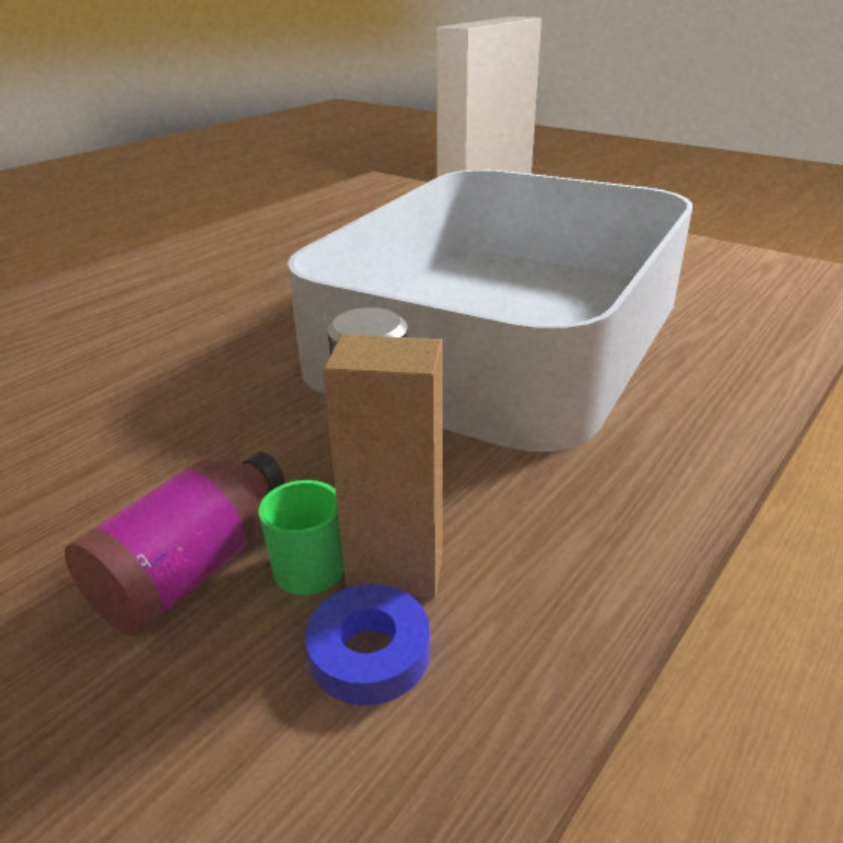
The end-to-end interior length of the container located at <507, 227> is 382 millimeters.
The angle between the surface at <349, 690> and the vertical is 0 deg.
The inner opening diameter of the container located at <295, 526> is 45 millimeters.
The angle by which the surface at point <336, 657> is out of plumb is 90 deg.
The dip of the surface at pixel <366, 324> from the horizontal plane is 0 deg.
